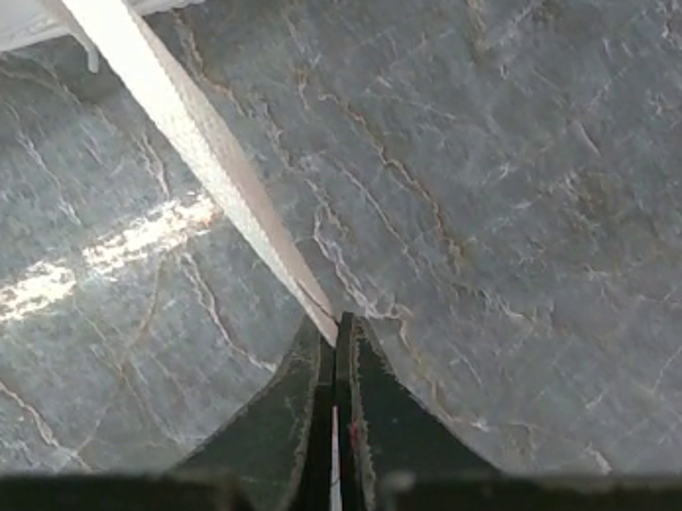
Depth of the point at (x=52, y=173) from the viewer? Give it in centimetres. 21.9
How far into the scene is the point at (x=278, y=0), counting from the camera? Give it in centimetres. 20.6
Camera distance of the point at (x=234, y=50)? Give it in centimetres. 21.0
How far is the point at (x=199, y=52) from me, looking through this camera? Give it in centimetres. 21.0
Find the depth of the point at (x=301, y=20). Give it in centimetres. 20.8
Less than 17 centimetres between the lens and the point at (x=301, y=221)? No.
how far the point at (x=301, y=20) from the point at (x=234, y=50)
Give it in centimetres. 2.0
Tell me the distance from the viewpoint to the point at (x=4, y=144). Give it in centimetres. 21.6
